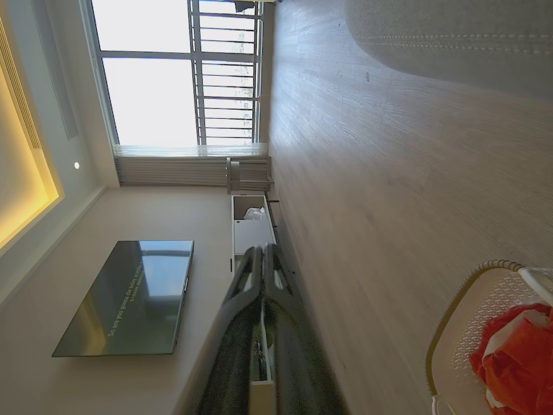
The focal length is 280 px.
Is the basket at (475,299) further back in the scene than the low white cabinet at (250,227)? Yes or no?
No
Is the surface at (205,242) further back in the scene than the wall television at (129,297)? Yes or no?
Yes
Is the surface at (28,300) further back in the scene than the surface at (515,301)? Yes or no?
Yes
Is the surface at (2,108) further back in the scene than the surface at (512,310)? Yes or no?
Yes
Is the surface at (315,113) further back in the scene than the surface at (50,44)? Yes or no?
No
Please determine how far apart the low white cabinet at (250,227) and the wall television at (129,297) are.
1.03 m
How much distance lies between the surface at (28,300) and the basket at (475,299), point to point?
2.82 m
Distance of the surface at (50,44) relative to the surface at (2,108)?
0.82 m
